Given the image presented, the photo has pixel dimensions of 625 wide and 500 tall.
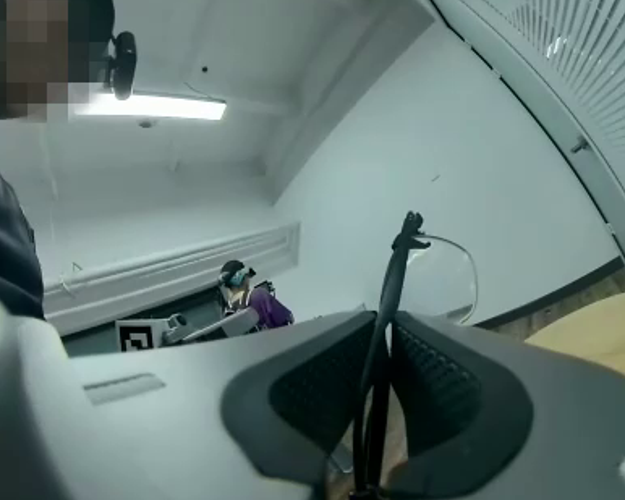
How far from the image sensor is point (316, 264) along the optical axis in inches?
132.69

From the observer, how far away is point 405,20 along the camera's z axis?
57.47 inches

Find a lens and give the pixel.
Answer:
(459, 271)

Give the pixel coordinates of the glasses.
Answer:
(379,400)

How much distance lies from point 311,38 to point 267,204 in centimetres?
233.0

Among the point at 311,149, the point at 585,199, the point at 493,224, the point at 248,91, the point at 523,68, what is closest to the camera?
the point at 523,68

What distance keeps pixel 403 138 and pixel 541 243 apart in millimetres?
1433

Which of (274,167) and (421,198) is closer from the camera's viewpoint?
(421,198)

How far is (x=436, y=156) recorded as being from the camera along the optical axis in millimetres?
1694

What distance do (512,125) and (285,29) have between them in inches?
92.58

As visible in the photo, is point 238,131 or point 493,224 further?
point 238,131

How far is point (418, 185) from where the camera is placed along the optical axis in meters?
1.91

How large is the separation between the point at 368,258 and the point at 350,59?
7.309 feet

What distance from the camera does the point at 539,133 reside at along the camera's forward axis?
1.04m

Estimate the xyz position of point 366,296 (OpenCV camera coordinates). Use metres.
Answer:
(0.608, 0.557, 2.839)

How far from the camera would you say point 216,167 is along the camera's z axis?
3.46 m

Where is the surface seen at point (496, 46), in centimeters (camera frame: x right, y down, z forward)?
(83.2, -96.1, 68.0)

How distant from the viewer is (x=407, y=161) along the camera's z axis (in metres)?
1.91

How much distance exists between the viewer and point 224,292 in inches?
126.39
